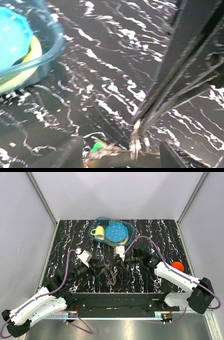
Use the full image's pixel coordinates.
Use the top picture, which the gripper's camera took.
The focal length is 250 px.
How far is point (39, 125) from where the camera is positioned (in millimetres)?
450

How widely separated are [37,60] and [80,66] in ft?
0.43

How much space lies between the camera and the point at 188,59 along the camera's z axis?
173mm

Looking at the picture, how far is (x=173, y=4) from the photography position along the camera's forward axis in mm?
752

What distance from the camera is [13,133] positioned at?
43.6cm

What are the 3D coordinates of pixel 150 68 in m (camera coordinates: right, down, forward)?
(0.089, -0.036, 0.571)

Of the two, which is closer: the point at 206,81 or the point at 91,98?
the point at 206,81

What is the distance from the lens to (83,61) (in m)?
0.56

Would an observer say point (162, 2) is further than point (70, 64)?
Yes

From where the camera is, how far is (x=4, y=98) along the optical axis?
19.02 inches

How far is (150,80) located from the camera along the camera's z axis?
0.55 metres

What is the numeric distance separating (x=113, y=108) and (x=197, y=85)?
12.04 inches

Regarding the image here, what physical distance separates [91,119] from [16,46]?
21.4 centimetres

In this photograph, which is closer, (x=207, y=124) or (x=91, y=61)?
(x=207, y=124)

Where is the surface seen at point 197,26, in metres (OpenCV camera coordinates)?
(0.055, -0.037, 0.160)

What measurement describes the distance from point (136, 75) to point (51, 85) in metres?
0.18

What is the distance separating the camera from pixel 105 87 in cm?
52.3
